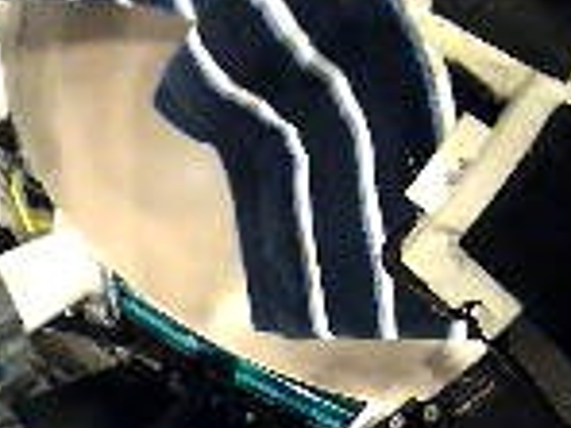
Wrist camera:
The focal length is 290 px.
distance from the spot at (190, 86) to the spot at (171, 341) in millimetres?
303

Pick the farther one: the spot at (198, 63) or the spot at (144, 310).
spot at (144, 310)

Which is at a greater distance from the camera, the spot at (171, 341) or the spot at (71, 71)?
spot at (171, 341)

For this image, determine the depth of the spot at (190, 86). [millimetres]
135

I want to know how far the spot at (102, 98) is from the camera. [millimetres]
169

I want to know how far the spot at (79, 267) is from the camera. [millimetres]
303

